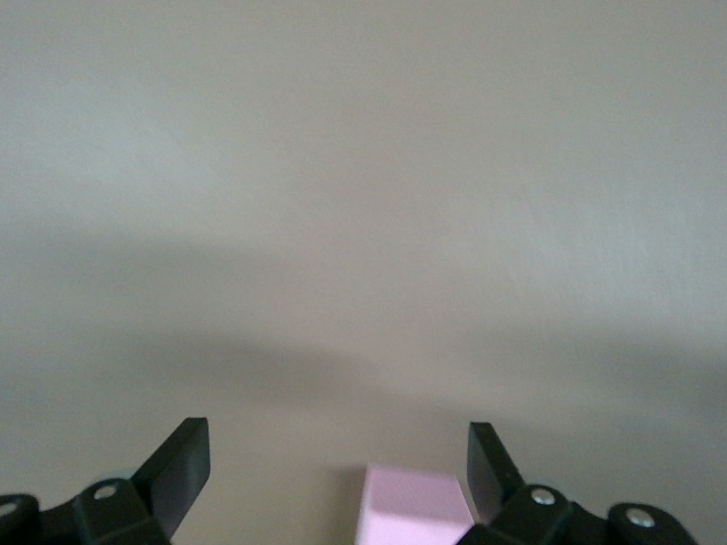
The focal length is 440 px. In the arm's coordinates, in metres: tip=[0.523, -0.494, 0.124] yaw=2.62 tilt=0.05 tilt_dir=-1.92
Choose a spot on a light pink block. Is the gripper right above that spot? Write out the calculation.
Light pink block: at (416, 506)
Where the gripper would land: (353, 363)
Offset right in the picture ~ 0.037 m
Offset up in the picture ~ -0.076 m
Picture right, in the arm's axes = (cos(yaw), sin(yaw)) = (cos(2.62), sin(2.62)) = (-0.867, 0.498)
Picture up, in the arm's axes = (-sin(yaw), cos(yaw)) = (-0.498, -0.867)
Move = offset right * picture right + offset up * picture up = 0.037 * (-0.867, 0.498) + (-0.076) * (-0.498, -0.867) = (0.006, 0.084) m
New position = tip + move = (0.523, -0.494) + (0.006, 0.084) = (0.529, -0.410) m
Length of the move = sqrt(0.006**2 + 0.084**2) = 0.084 m
Lined up (within 0.02 m)? 0.084 >= 0.02, so no
